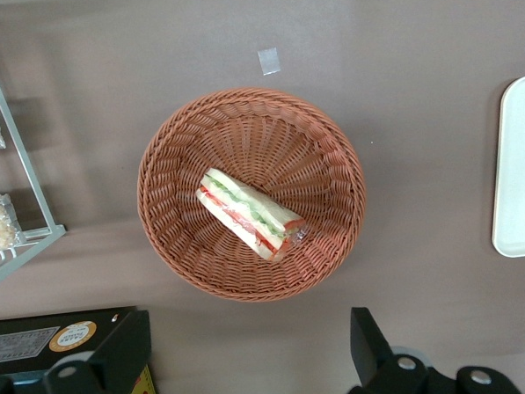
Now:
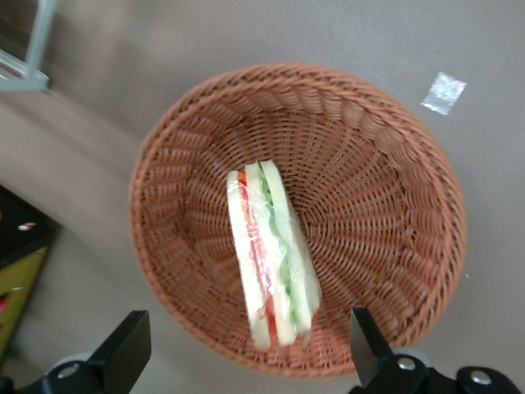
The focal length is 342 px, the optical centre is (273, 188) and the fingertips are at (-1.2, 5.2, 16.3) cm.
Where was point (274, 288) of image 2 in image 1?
[254, 225]
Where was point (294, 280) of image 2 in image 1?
[262, 214]
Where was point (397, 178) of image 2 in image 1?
[284, 122]
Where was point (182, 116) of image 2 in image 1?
[146, 182]
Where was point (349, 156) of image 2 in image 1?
[250, 132]
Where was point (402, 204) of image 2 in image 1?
[299, 134]
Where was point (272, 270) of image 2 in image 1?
[248, 219]
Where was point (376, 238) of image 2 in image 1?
[303, 163]
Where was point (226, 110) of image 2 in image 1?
[166, 161]
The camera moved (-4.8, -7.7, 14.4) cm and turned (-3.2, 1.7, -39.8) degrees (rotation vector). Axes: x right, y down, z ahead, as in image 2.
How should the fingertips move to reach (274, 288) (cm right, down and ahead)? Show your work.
Same point in image 1: (254, 225)
Lens distortion: small
Without the rotation = (254, 225) rotated by (3.2, -1.7, 39.8) degrees = (232, 183)
Parallax in y = 183 − 288 = -105 px
Pixels from centre = 183 − 188 = -5 px
Depth = (focal length × move down − pixels from centre × move ahead) / parallax = (342 × (-7.7) − (-5) × 14.4) / (-105) = (-2633.4 − (-72)) / (-105) = -2561.4 / (-105) = 24.4 cm
Right of the camera = (x − centre x) × depth / focal length = (274 − 273) × 24.4 / 342 = 0.1 cm
Down from the camera = (y − centre y) × depth / focal length = (288 − 188) × 24.4 / 342 = 7.1 cm
From the fingertips = (right, down, depth) − fingertips = (0.1, 7.1, 24.4) − (-1.2, 5.2, 16.3) = (1.3, 1.9, 8.1) cm
Between the fingers? no
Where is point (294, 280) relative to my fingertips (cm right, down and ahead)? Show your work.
Same point in image 1: (262, 214)
Lens distortion: small
Without the rotation = (262, 214) rotated by (3.2, -1.7, 39.8) degrees = (245, 180)
Parallax in y = 180 − 280 = -100 px
Pixels from centre = 180 − 188 = -8 px
Depth = (focal length × move down − pixels from centre × move ahead) / parallax = (342 × (-7.7) − (-8) × 14.4) / (-100) = (-2633.4 − (-115.2)) / (-100) = -2518.2 / (-100) = 25.2 cm
Right of the camera = (x − centre x) × depth / focal length = (294 − 273) × 25.2 / 342 = 1.5 cm
Down from the camera = (y − centre y) × depth / focal length = (280 − 188) × 25.2 / 342 = 6.8 cm
From the fingertips = (right, down, depth) − fingertips = (1.5, 6.8, 25.2) − (-1.2, 5.2, 16.3) = (2.7, 1.6, 8.9) cm
Between the fingers? no
